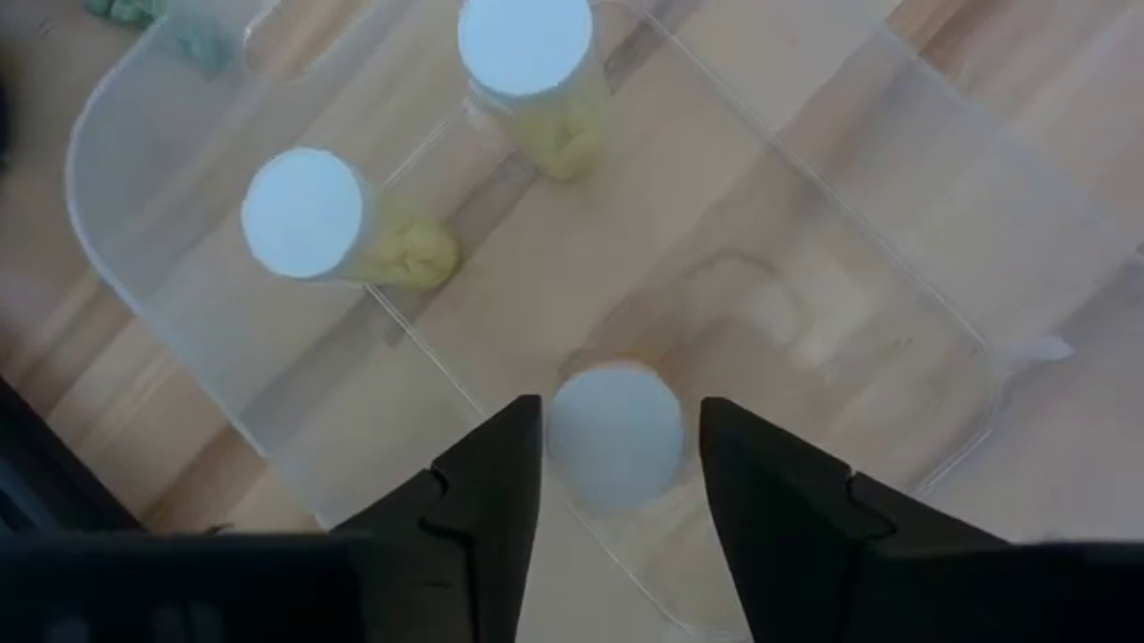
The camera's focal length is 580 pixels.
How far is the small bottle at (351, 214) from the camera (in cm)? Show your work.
Physical size ≈ 2.3 cm
Edge pixels: (346, 279), (355, 170)
Size in pixels = √((355 - 346)² + (279 - 170)²) = 109 px
Depth = focal length · physical size / size in pixels = 580 · 2.3 / 109 = 12.2 cm
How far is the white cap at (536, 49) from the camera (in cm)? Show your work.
Physical size ≈ 2.5 cm
Edge pixels: (460, 49), (590, 49)
Size in pixels = 590 - 460 = 130 px
Depth = focal length · physical size / size in pixels = 580 · 2.5 / 130 = 11.2 cm
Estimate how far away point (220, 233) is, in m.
0.18
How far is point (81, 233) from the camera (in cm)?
19.0
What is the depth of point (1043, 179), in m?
0.16
